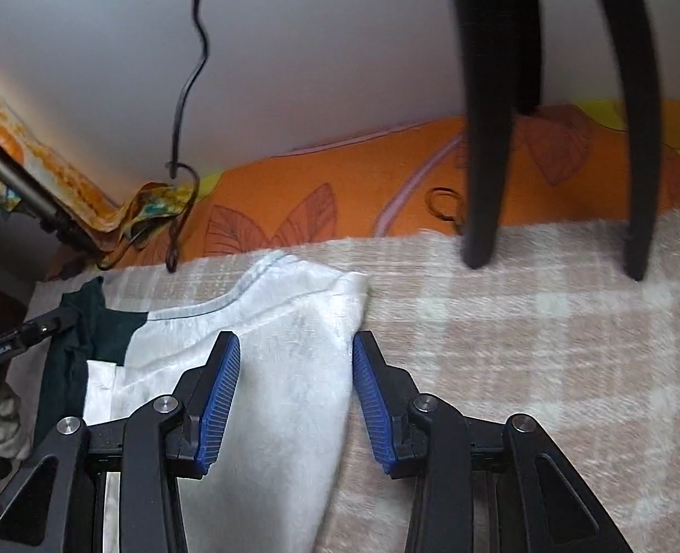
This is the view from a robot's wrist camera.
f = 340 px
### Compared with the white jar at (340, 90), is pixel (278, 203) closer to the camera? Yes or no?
No white jar in view, so I can't say.

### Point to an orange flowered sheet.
(330, 202)

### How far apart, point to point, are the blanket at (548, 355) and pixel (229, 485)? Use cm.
13.4 cm

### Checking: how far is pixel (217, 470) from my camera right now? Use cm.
12.5 cm

